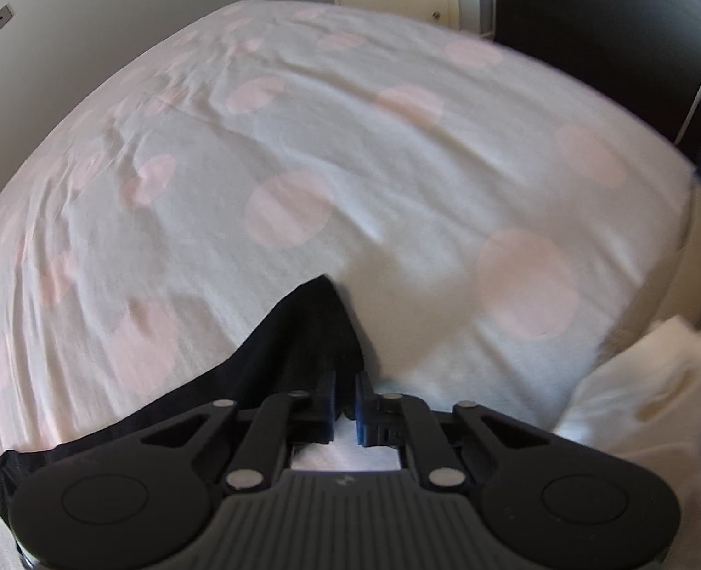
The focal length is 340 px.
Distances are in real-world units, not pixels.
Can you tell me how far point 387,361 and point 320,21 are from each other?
20.25 inches

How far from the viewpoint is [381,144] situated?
25.6cm

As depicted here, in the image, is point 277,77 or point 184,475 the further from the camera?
point 277,77

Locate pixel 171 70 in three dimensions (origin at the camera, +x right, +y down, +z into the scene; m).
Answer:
(-0.309, -0.376, 0.451)

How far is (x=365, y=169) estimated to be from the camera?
24.6 cm

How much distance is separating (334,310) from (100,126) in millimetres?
553

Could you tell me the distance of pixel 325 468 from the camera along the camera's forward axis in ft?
0.523

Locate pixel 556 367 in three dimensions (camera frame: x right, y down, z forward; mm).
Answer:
(114, 45, 162)

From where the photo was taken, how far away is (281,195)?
249mm

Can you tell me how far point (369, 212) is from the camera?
22.8 cm

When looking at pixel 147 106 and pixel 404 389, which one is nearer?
pixel 404 389

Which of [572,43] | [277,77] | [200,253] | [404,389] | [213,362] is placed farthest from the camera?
[572,43]

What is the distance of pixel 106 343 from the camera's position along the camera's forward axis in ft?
0.727

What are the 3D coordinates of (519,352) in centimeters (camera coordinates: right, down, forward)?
(9.3, 3.6, 17.1)

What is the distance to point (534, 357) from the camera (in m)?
0.167

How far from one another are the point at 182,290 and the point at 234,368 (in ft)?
0.285

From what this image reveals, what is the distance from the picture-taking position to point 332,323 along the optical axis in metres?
0.182

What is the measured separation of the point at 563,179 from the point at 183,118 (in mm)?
400

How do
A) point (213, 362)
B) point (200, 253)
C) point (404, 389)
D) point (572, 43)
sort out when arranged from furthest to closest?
point (572, 43)
point (200, 253)
point (213, 362)
point (404, 389)

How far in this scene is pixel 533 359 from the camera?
0.548ft

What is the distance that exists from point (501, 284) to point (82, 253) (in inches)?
14.84

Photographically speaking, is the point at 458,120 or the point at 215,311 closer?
the point at 215,311

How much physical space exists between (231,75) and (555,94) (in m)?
0.386
